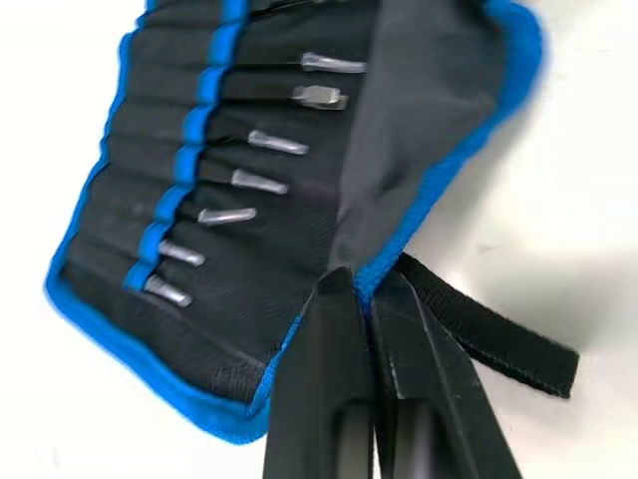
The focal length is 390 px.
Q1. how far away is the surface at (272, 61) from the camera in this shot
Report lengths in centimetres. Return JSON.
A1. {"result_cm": 16.3}

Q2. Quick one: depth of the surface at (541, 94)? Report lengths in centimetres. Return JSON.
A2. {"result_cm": 11.2}

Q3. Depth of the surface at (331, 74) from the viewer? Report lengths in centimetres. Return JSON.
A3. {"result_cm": 15.0}

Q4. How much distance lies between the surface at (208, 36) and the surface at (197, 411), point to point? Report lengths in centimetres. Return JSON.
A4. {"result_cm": 15.9}

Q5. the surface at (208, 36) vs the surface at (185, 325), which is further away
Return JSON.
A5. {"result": "surface at (208, 36)"}

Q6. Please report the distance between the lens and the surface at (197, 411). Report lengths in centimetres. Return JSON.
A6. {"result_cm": 13.6}

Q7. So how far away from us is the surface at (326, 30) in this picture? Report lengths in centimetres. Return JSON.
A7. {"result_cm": 15.4}

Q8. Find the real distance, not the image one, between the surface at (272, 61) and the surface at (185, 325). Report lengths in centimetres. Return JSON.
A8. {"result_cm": 11.4}

